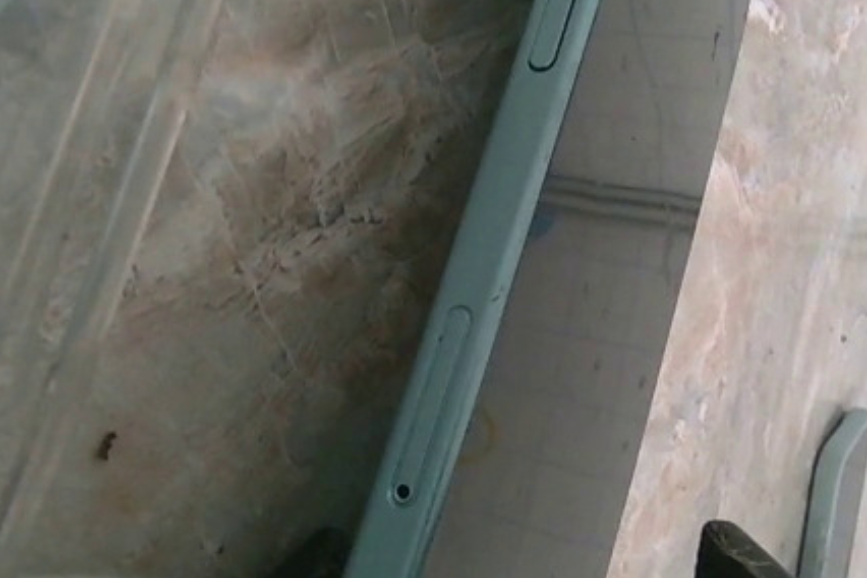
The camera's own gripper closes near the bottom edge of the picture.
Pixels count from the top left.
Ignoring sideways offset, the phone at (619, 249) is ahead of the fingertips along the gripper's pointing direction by 0.039 m.
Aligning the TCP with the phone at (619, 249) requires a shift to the right.
